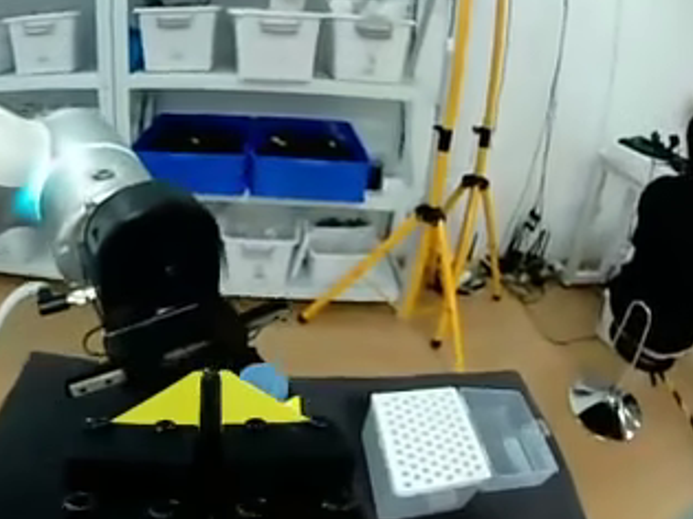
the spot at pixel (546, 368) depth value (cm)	187.5
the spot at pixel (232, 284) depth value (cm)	183.2
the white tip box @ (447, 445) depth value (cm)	44.3
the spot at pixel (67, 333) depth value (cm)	156.2
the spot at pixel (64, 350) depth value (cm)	148.1
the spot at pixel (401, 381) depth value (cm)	61.2
